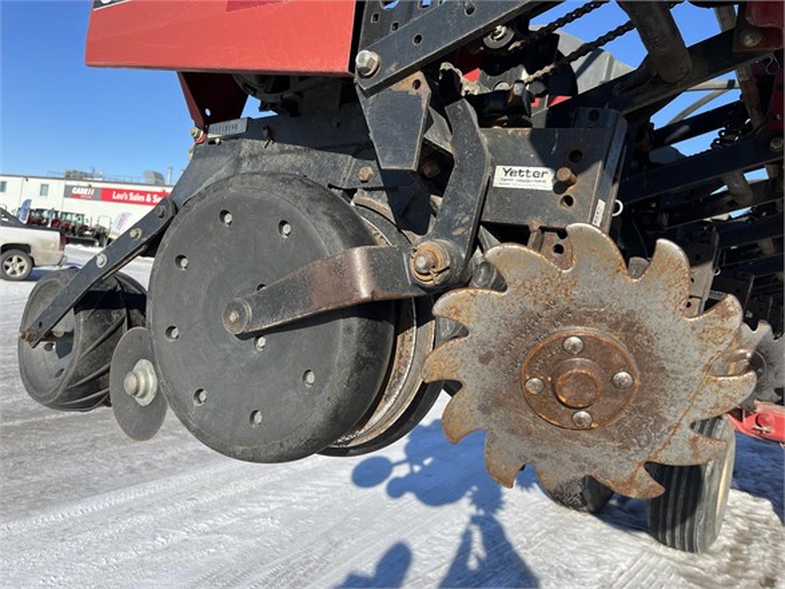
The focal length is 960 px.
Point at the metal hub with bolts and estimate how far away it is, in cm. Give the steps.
Location: (578, 378)
Opposite edges: (521, 378), (637, 379)
Apparent size = √((637 - 521)² + (379 - 378)²) = 116 px
Actual size ≈ 11.4 cm
Depth = focal length × actual size / apparent size = 960 × 11.4 / 116 = 94.3 cm
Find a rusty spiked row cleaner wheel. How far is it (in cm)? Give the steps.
Location: (588, 366)
Opposite edges: (427, 358), (753, 377)
Apparent size = √((753 - 427)² + (377 - 358)²) = 327 px
Actual size ≈ 32.1 cm
Depth = focal length × actual size / apparent size = 960 × 32.1 / 327 = 94.2 cm
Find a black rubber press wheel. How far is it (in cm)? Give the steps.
Location: (78, 342)
Opposite edges: (46, 405), (111, 277)
Apparent size = √((111 - 46)² + (405 - 277)²) = 144 px
Actual size ≈ 22.8 cm
Depth = focal length × actual size / apparent size = 960 × 22.8 / 144 = 152.0 cm
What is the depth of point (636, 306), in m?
0.918
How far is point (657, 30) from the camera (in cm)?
99.7
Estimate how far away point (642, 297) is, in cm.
91.4
